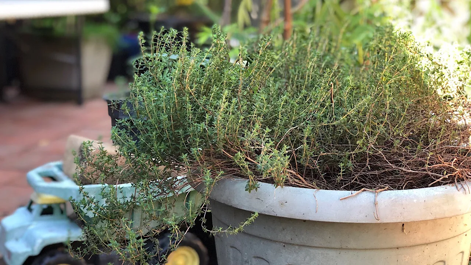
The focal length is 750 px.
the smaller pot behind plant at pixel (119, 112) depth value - 4.1 feet
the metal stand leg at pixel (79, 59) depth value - 10.7 feet
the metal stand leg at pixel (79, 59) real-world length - 1.3 feet
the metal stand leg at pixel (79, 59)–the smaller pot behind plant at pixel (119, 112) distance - 6.9 feet
